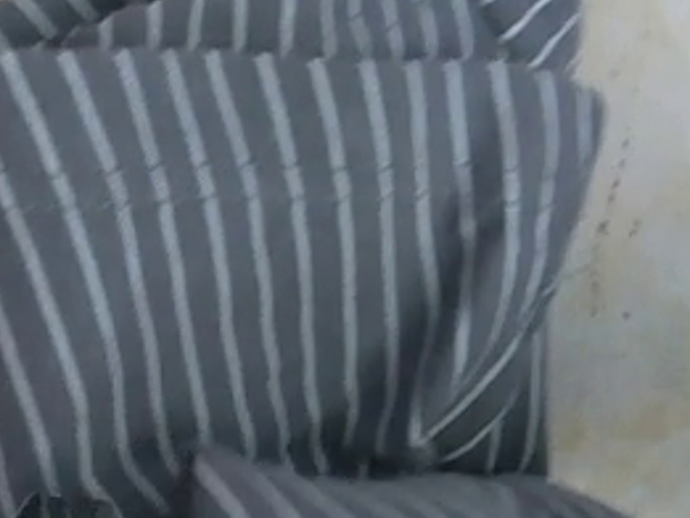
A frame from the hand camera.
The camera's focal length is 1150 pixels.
depth diff point (659, 181) - point (416, 223) (metres): 0.06
depth diff point (376, 450) - point (46, 387) (metres): 0.03
point (247, 207) depth value (metres): 0.16
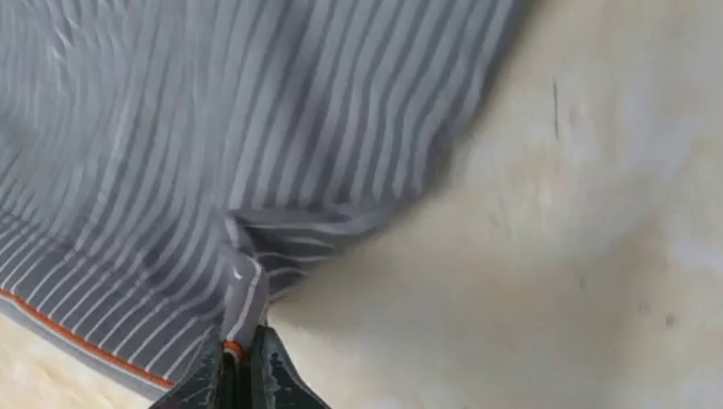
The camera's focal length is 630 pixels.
depth diff point (7, 213) - point (256, 108) (metres): 0.06
depth diff point (302, 315) - point (585, 305) (metres): 0.03
point (559, 335) depth value (metres): 0.15
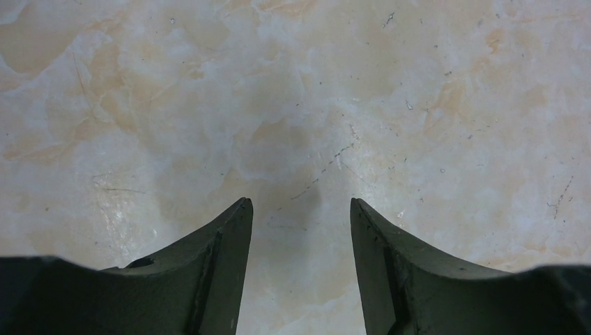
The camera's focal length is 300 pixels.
depth diff point (479, 63) - point (396, 317) (metres): 0.11
point (506, 239) depth value (metres): 0.20
